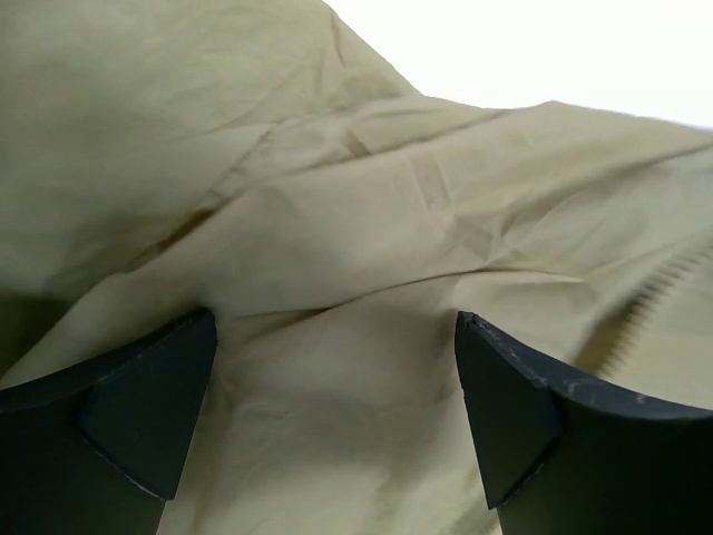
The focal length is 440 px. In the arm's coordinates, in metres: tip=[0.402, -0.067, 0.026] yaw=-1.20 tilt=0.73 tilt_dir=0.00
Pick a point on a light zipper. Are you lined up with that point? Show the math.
Light zipper: pixel (657, 290)
Where the gripper would land, going straight down: (332, 320)
Gap right in the image ≈ 0.138 m
Gap up in the image ≈ 0.003 m
Image right, in the arm's axes = (cos(yaw), sin(yaw)) = (cos(-1.20), sin(-1.20)) = (0.362, -0.932)
Image up, in the arm's axes = (-sin(yaw), cos(yaw)) = (0.932, 0.362)
Move = gap right * image right + gap up * image up = 0.138 * (0.362, -0.932) + 0.003 * (0.932, 0.362) = (0.053, -0.128) m
New position = tip + move = (0.402, -0.067) + (0.053, -0.128) = (0.455, -0.195) m
Distance to move = sqrt(0.053^2 + (-0.128)^2) = 0.139 m
Lined up (within 0.02 m)? 0.139 >= 0.02, so no
